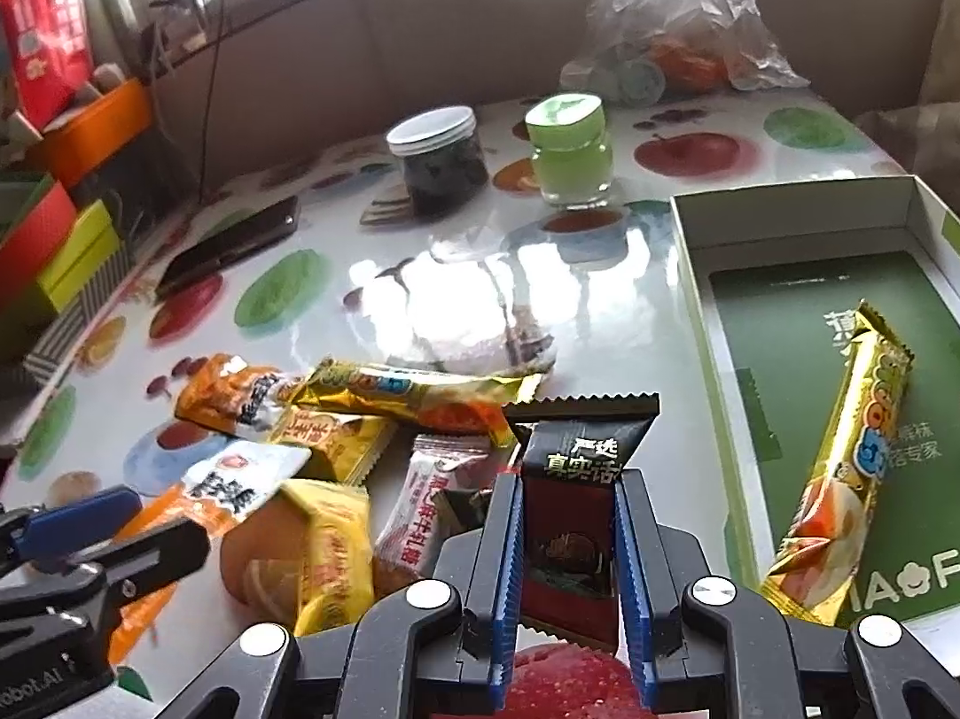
Query: Kindly provide the distance between the green jar at <569, 151> and the fruit-print table at <458, 293>. (Unit: metres) Round it.
Result: approx. 0.12 m
Query: What's the straight distance from the gold bar at <848, 452> over to the dark jar at <440, 160> in metres? Round it.
Result: approx. 0.34 m
Query: What gripper opening do I need for the green jar at <569, 151> in metres? Round it.
Result: approx. 0.05 m
Query: Based on this photo, what's the distance between the black phone at <237, 249> and the plastic bag at <671, 10> in metres? Round it.
Result: approx. 0.45 m
